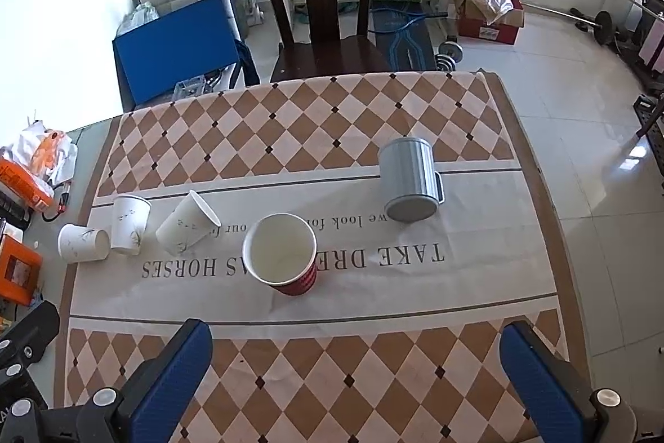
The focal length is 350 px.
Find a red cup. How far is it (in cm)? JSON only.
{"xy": [280, 243], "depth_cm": 45.7}
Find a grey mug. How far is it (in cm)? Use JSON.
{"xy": [409, 177], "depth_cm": 47.6}
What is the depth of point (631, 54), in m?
1.84
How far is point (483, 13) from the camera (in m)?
1.71
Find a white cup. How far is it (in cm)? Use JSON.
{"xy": [193, 218], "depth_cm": 48.2}
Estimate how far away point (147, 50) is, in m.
1.01
